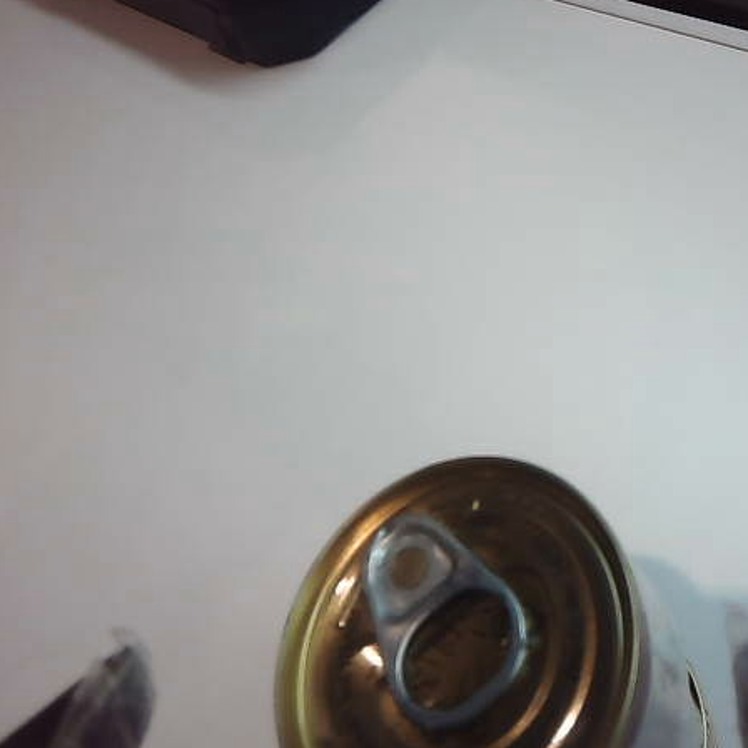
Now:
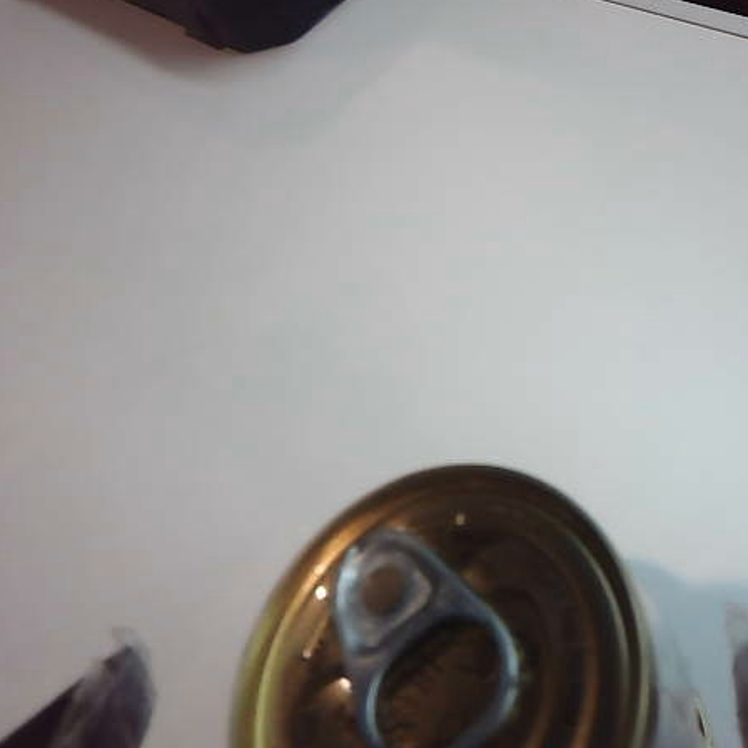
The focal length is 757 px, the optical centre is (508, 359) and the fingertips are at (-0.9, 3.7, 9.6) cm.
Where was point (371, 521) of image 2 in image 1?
[396, 507]
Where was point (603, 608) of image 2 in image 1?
[601, 581]
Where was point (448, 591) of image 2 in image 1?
[465, 566]
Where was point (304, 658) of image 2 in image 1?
[339, 627]
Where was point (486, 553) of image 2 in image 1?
[499, 535]
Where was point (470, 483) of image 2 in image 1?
[483, 473]
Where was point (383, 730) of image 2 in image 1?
[410, 687]
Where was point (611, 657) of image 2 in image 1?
[608, 622]
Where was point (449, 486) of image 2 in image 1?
[465, 476]
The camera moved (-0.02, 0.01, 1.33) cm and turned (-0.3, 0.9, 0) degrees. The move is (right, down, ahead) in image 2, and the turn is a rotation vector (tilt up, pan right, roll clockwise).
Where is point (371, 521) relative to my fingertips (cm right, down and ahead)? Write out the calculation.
Same point in image 1: (396, 507)
Lens distortion: small
Without the rotation = (396, 507) rotated by (0.3, -0.9, 0) degrees = (384, 503)
Disparity in y = 503 - 521 = -18 px
Pixels from centre = 503 - 359 = 144 px
Depth = (focal length × move down - pixels from centre × move ahead) / disparity = (757 × 0.01 - 144 × 1.33) / (-18) = (7.57 - 191.52) / (-18) = -183.95 / (-18) = 10.2 cm
Right of the camera = (x - centre x) × depth / focal length = (371 - 508) × 10.2 / 757 = -1.8 cm
Down from the camera = (y - centre y) × depth / focal length = (521 - 359) × 10.2 / 757 = 2.2 cm
From the fingertips = (right, down, depth) - fingertips = (-1.8, 2.2, 10.2) - (-0.9, 3.7, 9.6) = (-0.9, -1.5, 0.6) cm
Between the fingers? maybe
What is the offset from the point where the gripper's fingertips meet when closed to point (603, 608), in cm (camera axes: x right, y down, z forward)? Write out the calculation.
Same point in image 1: (601, 581)
Lens distortion: small
Without the rotation = (601, 581) rotated by (0.3, -0.9, 0) degrees = (589, 576)
Disparity in y = 576 - 608 = -32 px
Pixels from centre = 576 - 359 = 217 px
Depth = (focal length × move down - pixels from centre × move ahead) / disparity = (757 × 0.01 - 217 × 1.33) / (-32) = (7.57 - 288.61) / (-32) = -281.04 / (-32) = 8.8 cm
Right of the camera = (x - centre x) × depth / focal length = (603 - 508) × 8.8 / 757 = 1.1 cm
Down from the camera = (y - centre y) × depth / focal length = (608 - 359) × 8.8 / 757 = 2.9 cm
From the fingertips = (right, down, depth) - fingertips = (1.1, 2.9, 8.8) - (-0.9, 3.7, 9.6) = (2.0, -0.8, -0.8) cm
Between the fingers? maybe
